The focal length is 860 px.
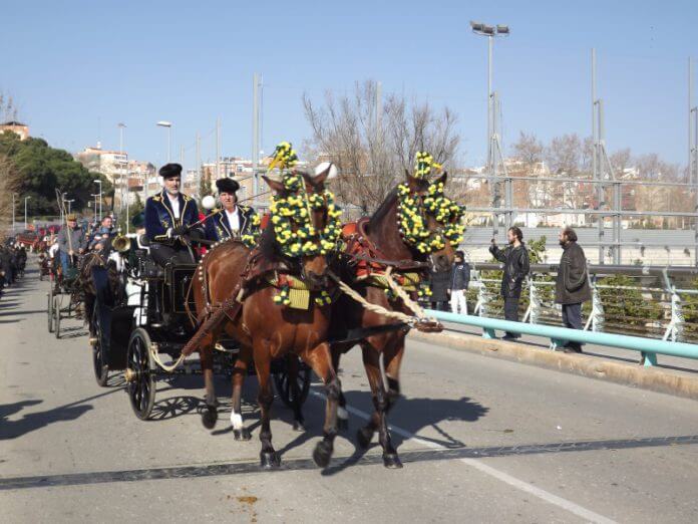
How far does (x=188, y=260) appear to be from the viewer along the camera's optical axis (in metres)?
9.90

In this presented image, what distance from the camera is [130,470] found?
7.06 metres

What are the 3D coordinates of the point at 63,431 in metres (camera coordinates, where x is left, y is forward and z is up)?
(2.88, 8.69, -1.71)

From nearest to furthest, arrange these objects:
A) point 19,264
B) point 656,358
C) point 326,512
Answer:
point 326,512 → point 656,358 → point 19,264

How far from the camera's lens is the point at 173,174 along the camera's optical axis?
10.1 metres

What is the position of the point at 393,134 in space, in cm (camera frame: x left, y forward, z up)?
(-155, 2988, 444)

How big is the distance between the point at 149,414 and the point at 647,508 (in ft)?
17.0

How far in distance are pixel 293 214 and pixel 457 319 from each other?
35.8 feet

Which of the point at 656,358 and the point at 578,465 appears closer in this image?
the point at 578,465

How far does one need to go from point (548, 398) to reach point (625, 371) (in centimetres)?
193

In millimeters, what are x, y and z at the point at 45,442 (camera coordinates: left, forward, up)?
(2889, 8188, -1715)

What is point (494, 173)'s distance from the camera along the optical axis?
26.4m

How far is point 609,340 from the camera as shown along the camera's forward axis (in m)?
12.4

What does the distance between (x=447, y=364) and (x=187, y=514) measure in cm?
879

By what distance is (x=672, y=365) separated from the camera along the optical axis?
12.6 metres

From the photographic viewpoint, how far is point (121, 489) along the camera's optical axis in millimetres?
6516

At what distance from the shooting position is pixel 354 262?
7797mm

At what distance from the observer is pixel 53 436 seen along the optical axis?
27.7 feet

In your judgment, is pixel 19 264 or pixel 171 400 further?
pixel 19 264

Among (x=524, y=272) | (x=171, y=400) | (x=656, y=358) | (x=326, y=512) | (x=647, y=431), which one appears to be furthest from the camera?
(x=524, y=272)

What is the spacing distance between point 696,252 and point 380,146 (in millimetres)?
11305

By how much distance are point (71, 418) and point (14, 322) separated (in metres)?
14.0

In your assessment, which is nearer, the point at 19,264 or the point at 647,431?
the point at 647,431
